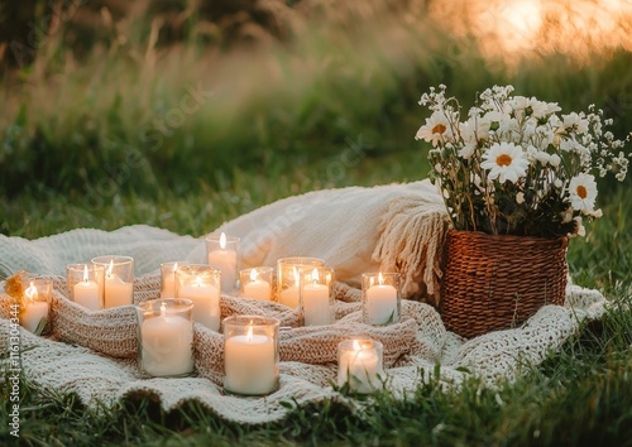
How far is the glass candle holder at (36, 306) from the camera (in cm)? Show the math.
Opposite edges: (39, 277), (34, 334)
Physical size ≈ 14.6 cm
Size in the image = √((39 − 34)² + (334 − 277)²) = 57 px
Focal length ≈ 940 px
Distance from the camera = focal length × physical size ÷ size in the image = 940 × 14.6 ÷ 57 = 240.8 cm
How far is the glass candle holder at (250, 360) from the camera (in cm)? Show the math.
Opposite edges: (250, 315), (250, 395)
Physical size ≈ 17.6 cm
Size in the image = 395 − 315 = 80 px
Distance from the camera = focal length × physical size ÷ size in the image = 940 × 17.6 ÷ 80 = 206.8 cm
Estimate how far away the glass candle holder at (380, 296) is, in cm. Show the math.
Opposite edges: (380, 272), (380, 326)
Physical size ≈ 13.6 cm
Size in the image = 326 − 272 = 54 px
Distance from the camera = focal length × physical size ÷ size in the image = 940 × 13.6 ÷ 54 = 236.7 cm
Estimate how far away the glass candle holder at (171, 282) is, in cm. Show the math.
Opposite edges: (173, 261), (173, 298)
Physical size ≈ 9.6 cm
Size in the image = 298 − 261 = 37 px
Distance from the camera = focal length × physical size ÷ size in the image = 940 × 9.6 ÷ 37 = 243.9 cm
